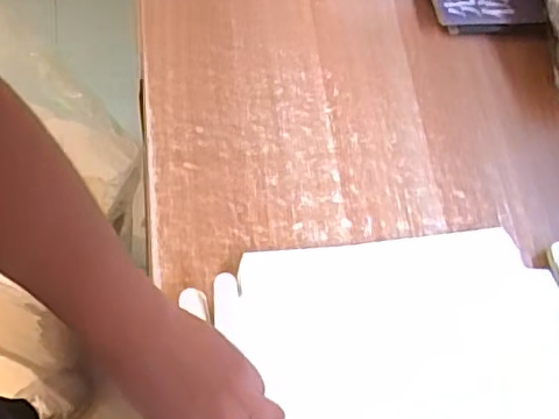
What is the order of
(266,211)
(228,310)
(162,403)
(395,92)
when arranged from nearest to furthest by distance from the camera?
(162,403), (228,310), (266,211), (395,92)

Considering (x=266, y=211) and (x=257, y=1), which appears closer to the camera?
(x=266, y=211)

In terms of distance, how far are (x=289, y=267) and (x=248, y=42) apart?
22.2 centimetres

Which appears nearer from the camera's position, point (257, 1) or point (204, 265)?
point (204, 265)

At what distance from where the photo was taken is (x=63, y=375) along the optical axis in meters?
1.158

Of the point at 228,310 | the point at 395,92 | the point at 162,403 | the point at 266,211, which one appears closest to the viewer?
the point at 162,403

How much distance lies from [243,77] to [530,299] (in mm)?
306

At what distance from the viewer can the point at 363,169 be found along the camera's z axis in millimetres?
575

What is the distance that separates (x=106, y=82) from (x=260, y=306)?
110.1 cm

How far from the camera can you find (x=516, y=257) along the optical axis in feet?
1.815

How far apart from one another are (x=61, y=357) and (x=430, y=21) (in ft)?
2.864

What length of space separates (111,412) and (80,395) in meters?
0.067

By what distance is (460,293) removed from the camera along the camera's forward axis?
54.2 centimetres

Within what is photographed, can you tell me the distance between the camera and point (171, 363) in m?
0.386

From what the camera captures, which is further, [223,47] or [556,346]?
[223,47]

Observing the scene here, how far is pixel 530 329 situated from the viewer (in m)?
0.540

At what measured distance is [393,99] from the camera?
0.611 m

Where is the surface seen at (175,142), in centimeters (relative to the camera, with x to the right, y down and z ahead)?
(-9.1, -5.8, 55.3)

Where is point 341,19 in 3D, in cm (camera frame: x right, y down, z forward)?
(6.1, -18.7, 63.9)

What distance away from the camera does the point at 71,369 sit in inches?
45.58

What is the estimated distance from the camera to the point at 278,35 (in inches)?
24.03

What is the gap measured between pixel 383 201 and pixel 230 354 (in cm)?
22.1

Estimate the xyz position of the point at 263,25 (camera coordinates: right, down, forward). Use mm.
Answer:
(-15, -176, 613)
